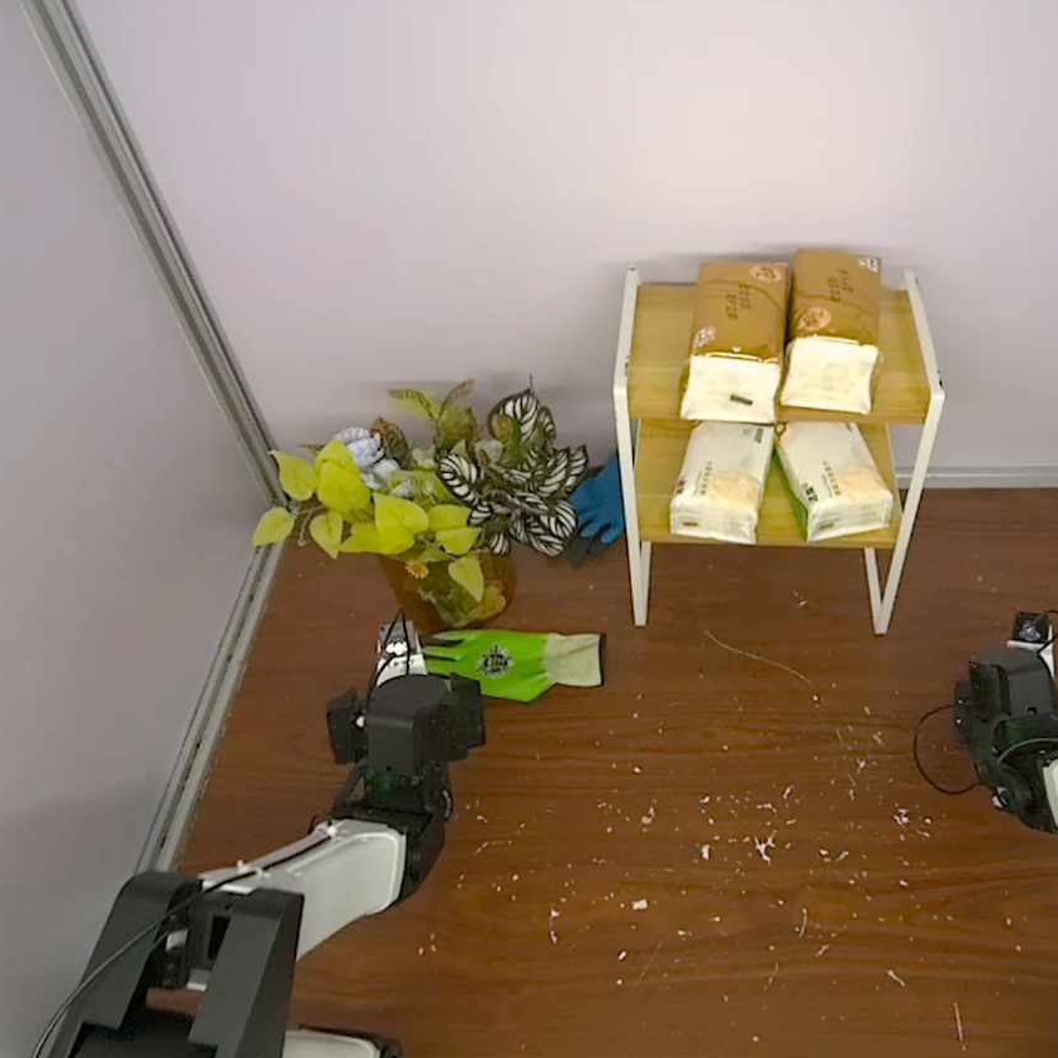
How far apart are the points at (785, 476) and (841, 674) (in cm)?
24.2
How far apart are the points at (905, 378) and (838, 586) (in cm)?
31.5
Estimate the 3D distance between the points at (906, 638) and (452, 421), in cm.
57.9
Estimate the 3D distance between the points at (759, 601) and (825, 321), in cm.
41.7
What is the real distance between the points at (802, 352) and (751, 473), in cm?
19.3
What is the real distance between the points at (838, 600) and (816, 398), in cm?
36.8
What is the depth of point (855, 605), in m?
1.108
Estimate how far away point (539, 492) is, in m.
0.928
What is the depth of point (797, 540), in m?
0.952
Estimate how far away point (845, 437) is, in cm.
97.2
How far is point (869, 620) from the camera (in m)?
1.091
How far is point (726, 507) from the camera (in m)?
0.915
